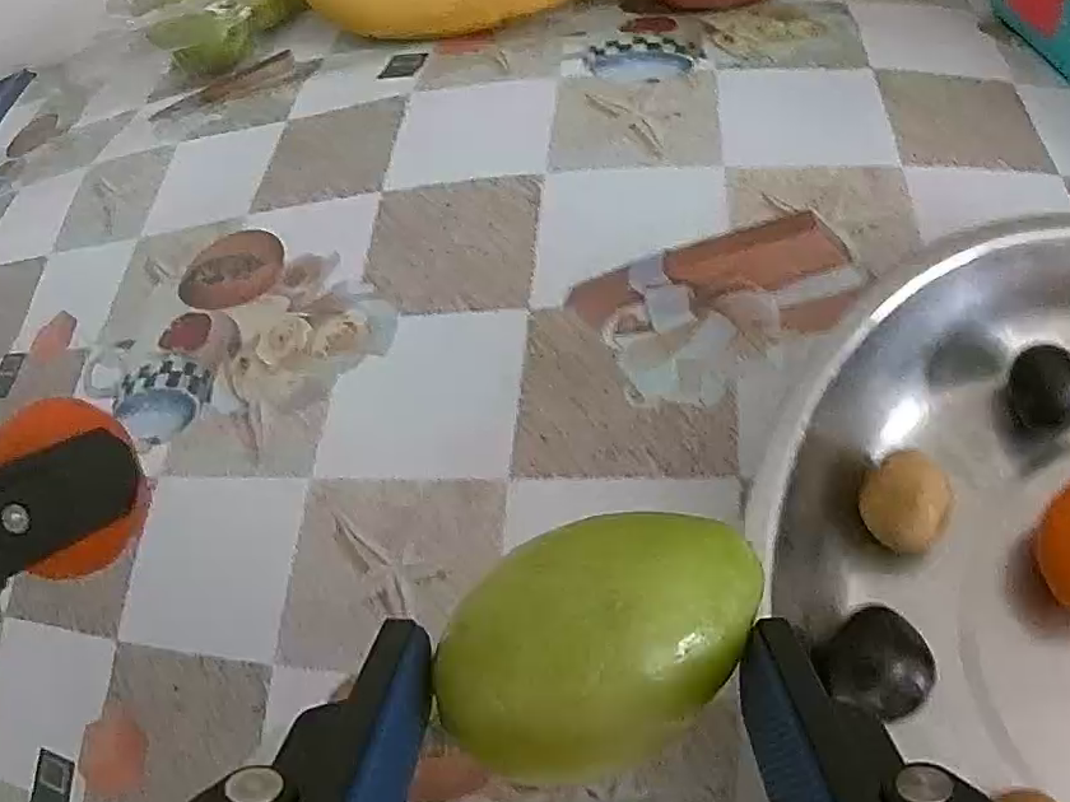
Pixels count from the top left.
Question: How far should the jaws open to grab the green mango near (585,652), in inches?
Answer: 2.0 in

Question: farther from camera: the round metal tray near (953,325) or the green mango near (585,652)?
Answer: The round metal tray

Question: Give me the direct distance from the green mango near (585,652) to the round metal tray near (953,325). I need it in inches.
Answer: 6.4 in

